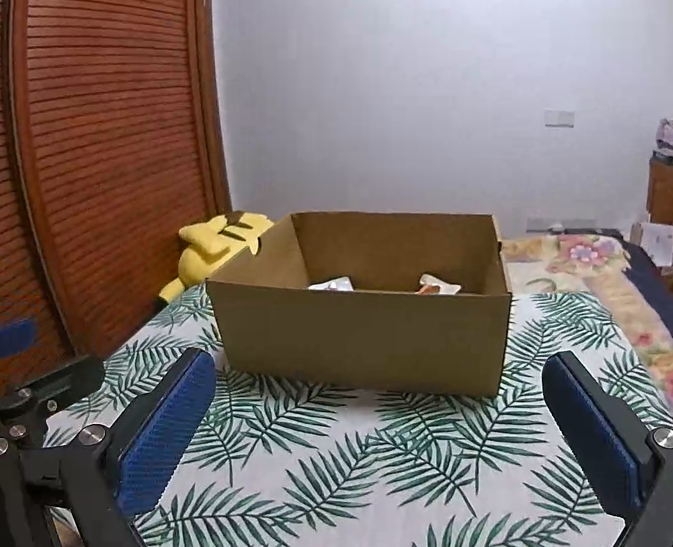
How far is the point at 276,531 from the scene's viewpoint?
26.3 centimetres

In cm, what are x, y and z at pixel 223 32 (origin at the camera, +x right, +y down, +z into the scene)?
(-73.7, -144.3, 201.6)

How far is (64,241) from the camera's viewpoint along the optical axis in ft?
2.49

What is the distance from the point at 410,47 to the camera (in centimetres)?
180.5

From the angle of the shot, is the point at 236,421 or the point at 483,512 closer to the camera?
the point at 483,512

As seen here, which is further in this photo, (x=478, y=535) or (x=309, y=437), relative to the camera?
(x=309, y=437)

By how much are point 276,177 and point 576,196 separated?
1.79m

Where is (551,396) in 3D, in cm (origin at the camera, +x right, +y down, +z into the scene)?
(6.3, 3.8, 10.1)

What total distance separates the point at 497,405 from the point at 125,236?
98.3cm

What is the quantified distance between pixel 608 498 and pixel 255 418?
36.5cm

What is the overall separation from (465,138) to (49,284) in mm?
1976

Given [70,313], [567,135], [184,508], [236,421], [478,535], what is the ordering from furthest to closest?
1. [567,135]
2. [70,313]
3. [236,421]
4. [184,508]
5. [478,535]

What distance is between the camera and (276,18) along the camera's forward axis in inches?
75.01

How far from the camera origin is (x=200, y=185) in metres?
1.30

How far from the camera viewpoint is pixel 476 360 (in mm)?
356

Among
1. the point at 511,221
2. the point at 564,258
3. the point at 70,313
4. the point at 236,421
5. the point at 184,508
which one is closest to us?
the point at 184,508

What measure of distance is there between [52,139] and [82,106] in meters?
0.13

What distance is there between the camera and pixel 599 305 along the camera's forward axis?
0.48 meters

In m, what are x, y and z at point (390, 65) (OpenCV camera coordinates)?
(0.269, -1.108, 1.878)

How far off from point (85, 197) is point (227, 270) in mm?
642

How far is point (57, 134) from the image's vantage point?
70.0 centimetres

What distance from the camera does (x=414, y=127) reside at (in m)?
2.00
